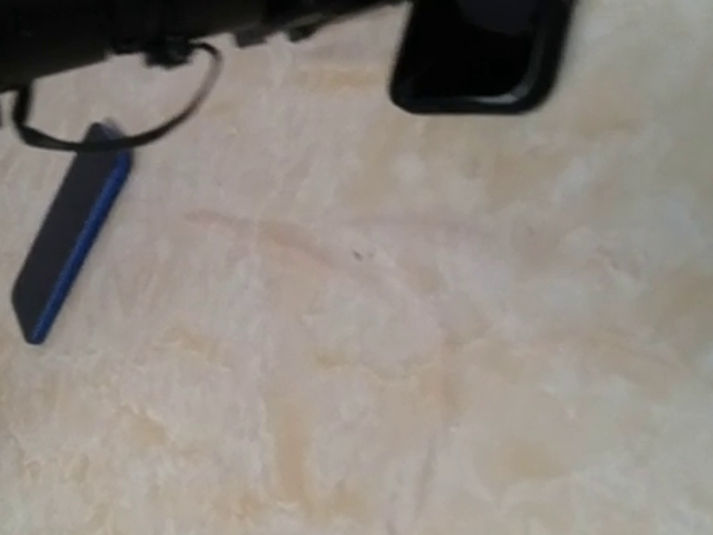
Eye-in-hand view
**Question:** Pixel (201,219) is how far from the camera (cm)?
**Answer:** Estimated at 42.8 cm.

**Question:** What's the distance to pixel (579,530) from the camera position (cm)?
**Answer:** Looks like 24.1 cm.

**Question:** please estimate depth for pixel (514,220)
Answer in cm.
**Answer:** 29.0 cm or so.

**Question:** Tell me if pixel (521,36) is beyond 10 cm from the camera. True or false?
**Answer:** true

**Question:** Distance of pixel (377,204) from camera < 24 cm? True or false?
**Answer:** false

